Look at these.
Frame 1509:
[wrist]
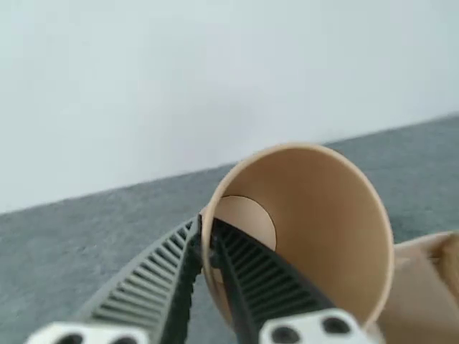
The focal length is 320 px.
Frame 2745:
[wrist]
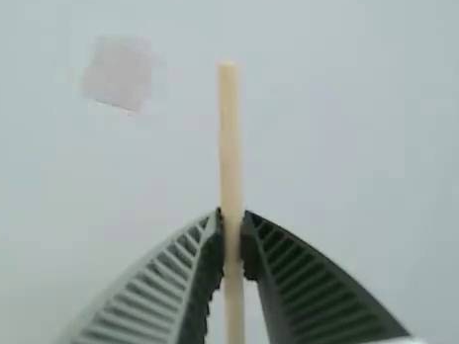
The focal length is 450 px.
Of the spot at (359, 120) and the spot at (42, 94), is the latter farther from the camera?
no

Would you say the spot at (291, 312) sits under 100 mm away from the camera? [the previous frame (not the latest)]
yes

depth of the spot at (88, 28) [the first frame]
about 271 mm

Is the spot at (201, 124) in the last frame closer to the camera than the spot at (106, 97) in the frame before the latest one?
no

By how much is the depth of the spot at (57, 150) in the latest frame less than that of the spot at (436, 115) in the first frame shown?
133 mm

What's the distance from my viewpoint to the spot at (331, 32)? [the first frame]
about 352 mm

